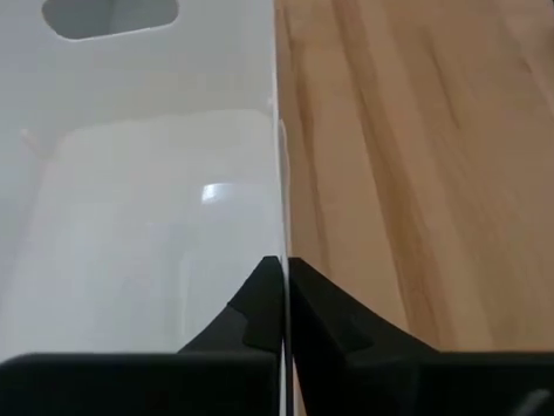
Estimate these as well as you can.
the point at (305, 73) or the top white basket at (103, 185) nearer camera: The top white basket at (103, 185)
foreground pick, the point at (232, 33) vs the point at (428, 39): The point at (232, 33)
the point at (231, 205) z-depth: 24.5 cm
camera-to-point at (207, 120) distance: 27.5 cm
